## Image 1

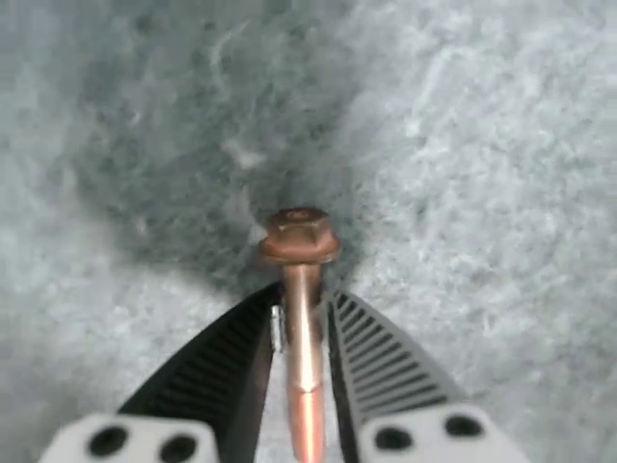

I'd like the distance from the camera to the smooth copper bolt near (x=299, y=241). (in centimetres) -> 10.7
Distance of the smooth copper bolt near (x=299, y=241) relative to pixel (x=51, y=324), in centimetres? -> 7.3
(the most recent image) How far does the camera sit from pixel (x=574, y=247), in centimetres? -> 13.0
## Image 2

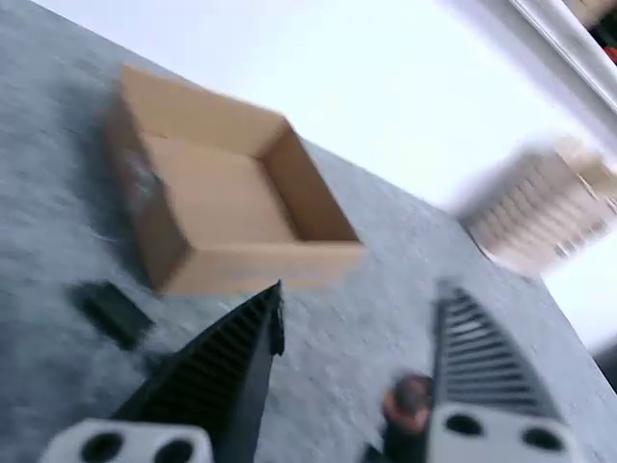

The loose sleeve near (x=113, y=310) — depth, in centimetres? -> 21.5
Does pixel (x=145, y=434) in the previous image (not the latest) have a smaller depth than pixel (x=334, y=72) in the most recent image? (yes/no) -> Yes.
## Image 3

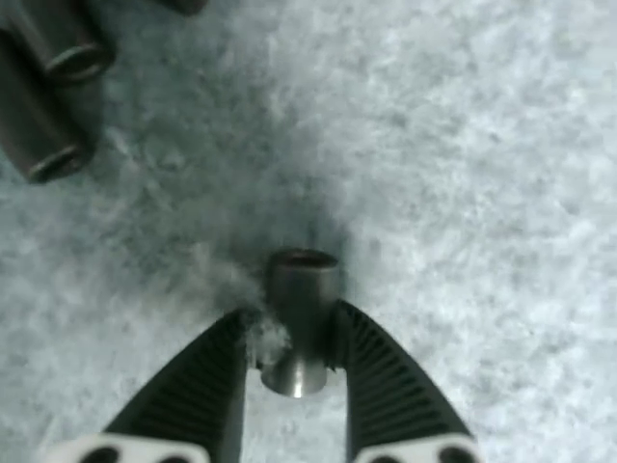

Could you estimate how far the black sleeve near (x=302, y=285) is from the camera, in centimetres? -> 10.9
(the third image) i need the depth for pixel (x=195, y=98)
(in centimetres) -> 11.3
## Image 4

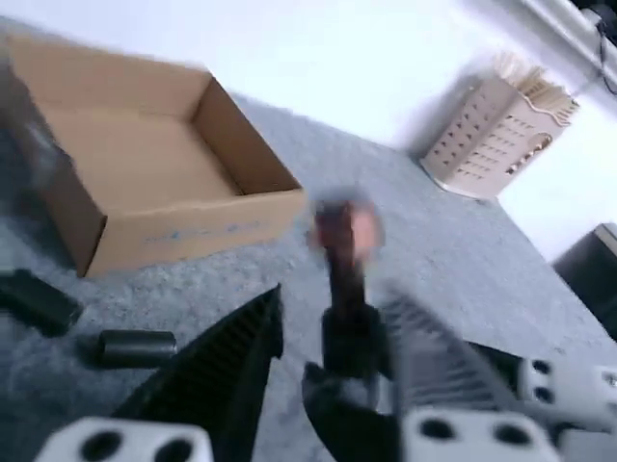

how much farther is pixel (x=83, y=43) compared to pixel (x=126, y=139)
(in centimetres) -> 7.0
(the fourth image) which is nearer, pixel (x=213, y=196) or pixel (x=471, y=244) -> pixel (x=213, y=196)
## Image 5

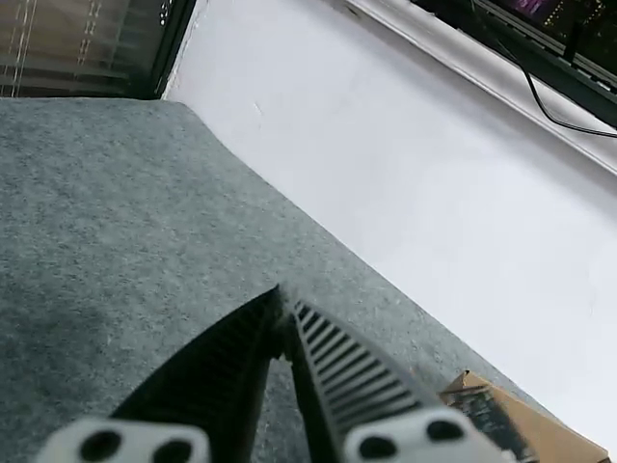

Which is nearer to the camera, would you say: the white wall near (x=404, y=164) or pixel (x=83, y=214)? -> pixel (x=83, y=214)
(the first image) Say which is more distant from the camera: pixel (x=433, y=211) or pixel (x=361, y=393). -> pixel (x=433, y=211)
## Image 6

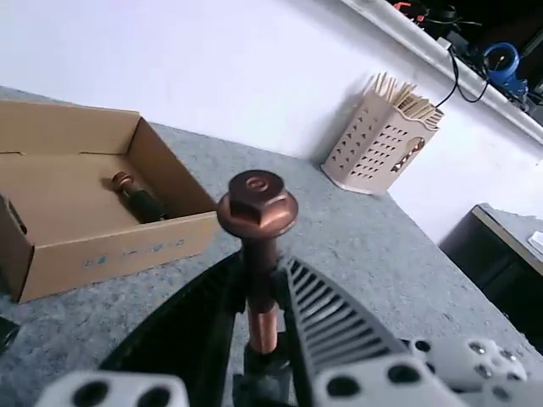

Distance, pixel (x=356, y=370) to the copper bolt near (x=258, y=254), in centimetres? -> 4.4
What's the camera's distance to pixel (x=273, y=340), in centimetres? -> 13.5
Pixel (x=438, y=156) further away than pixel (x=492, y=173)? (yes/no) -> No.
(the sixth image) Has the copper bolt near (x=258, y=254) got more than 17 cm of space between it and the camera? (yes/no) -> No.
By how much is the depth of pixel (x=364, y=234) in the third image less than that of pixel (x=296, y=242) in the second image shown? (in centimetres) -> 25.2
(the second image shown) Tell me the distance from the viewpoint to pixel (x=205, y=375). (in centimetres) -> 9.5
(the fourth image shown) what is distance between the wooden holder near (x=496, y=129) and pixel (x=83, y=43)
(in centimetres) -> 51.3
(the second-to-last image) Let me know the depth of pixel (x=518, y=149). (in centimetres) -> 43.9
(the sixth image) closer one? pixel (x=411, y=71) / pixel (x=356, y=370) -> pixel (x=356, y=370)
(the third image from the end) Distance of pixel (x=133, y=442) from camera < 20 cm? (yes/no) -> Yes.
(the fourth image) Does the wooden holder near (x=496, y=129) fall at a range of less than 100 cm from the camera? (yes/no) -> Yes.
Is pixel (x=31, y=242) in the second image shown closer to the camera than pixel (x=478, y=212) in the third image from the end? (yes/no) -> Yes.
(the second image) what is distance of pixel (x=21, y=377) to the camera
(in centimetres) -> 18.3
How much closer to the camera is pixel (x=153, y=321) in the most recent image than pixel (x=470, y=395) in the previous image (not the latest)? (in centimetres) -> 27.8
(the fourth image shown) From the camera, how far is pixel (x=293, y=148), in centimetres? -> 47.4
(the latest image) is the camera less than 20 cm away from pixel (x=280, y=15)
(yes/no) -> No.
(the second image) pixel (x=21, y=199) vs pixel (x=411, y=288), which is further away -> pixel (x=411, y=288)
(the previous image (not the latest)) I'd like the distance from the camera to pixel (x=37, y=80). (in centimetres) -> 50.6
